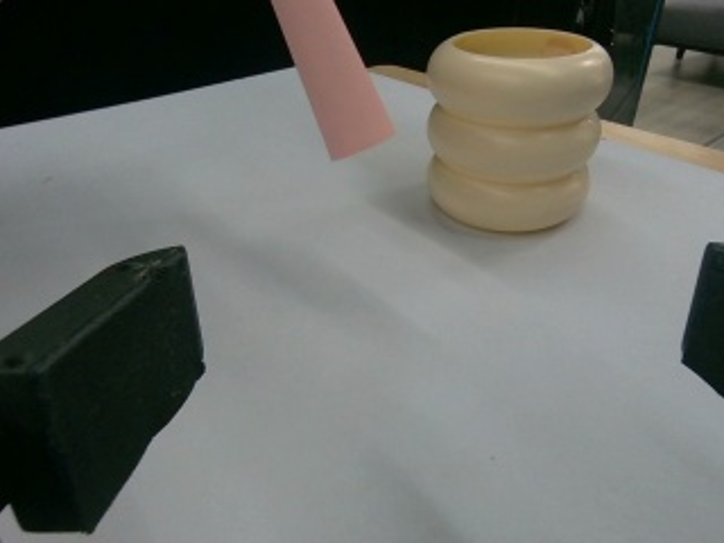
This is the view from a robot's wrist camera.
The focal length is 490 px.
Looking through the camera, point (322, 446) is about 7.3 inches away.
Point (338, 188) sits 13.9 inches from the camera.
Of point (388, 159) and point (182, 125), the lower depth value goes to point (388, 159).
